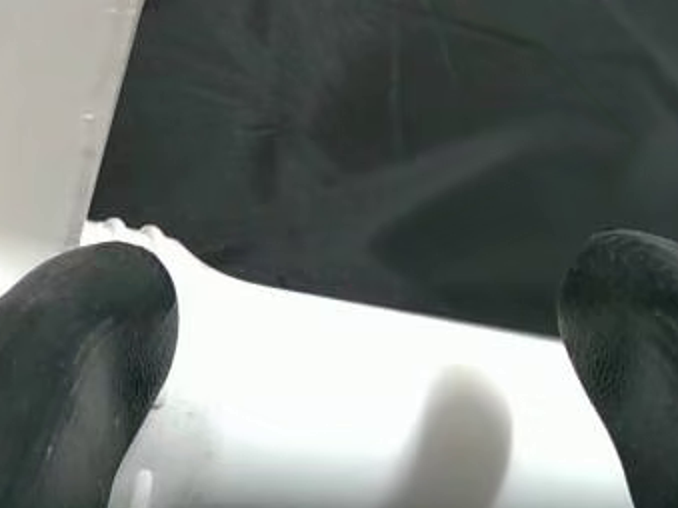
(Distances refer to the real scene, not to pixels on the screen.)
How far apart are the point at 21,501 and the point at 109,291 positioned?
1.03 inches

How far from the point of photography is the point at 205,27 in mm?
262

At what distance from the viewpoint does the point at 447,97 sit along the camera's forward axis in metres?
0.29

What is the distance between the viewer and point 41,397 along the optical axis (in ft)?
0.21

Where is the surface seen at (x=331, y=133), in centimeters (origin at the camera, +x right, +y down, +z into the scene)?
(-0.2, -3.6, 24.1)

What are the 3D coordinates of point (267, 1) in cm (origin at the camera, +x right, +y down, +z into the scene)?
(-2.6, -9.2, 29.2)

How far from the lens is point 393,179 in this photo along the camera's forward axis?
0.23 meters

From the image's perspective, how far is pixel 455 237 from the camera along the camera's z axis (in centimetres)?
22.2

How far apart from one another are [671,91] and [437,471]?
11.88 inches

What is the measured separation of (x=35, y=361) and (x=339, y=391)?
60mm

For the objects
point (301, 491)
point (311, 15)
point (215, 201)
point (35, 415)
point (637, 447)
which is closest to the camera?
point (35, 415)

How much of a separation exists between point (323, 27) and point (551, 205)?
105mm

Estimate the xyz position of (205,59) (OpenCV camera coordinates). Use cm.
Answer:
(-4.1, -6.0, 24.7)

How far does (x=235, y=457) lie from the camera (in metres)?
0.11

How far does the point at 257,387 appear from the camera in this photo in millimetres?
115

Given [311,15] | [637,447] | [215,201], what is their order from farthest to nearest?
[311,15]
[215,201]
[637,447]

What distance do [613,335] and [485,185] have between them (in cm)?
16.2

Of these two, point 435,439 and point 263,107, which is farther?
point 263,107

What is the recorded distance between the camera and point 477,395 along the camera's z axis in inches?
5.09

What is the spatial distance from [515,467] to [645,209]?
168 mm

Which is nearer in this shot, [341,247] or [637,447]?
[637,447]

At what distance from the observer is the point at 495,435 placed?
0.13 m

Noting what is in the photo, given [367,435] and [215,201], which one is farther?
[215,201]
